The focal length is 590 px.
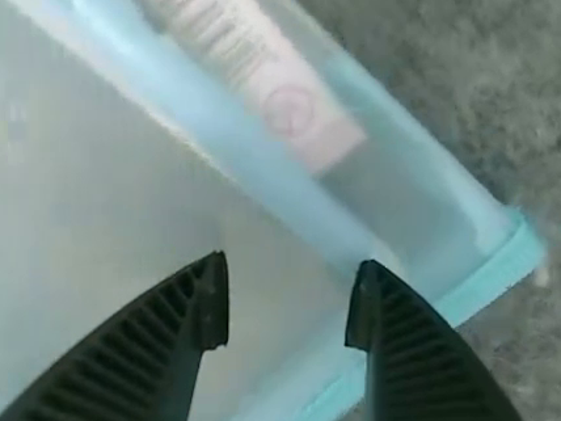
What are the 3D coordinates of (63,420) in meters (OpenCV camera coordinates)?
(-0.031, 0.030, 0.085)

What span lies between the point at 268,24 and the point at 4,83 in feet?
0.183

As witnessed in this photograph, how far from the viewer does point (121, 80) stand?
0.397 ft

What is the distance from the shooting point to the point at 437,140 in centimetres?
12.6

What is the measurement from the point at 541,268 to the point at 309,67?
0.070 metres

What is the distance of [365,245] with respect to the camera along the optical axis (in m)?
0.131

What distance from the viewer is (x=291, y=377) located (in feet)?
0.465

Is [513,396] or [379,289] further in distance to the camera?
[513,396]

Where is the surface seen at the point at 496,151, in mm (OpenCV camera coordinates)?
(46, -13, 128)

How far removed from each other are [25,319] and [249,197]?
0.199ft

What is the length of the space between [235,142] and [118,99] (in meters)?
0.026

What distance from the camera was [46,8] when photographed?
116 millimetres

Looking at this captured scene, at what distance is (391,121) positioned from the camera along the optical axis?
0.401 feet

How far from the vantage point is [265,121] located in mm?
122

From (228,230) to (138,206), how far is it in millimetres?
21

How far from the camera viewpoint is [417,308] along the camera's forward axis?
0.368ft

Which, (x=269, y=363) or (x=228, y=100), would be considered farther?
(x=269, y=363)

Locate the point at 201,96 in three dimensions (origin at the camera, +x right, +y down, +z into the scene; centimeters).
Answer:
(-1.6, -2.4, 12.1)

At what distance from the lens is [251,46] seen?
0.382 feet

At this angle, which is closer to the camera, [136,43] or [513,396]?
[136,43]

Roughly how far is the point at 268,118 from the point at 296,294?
4.1 cm
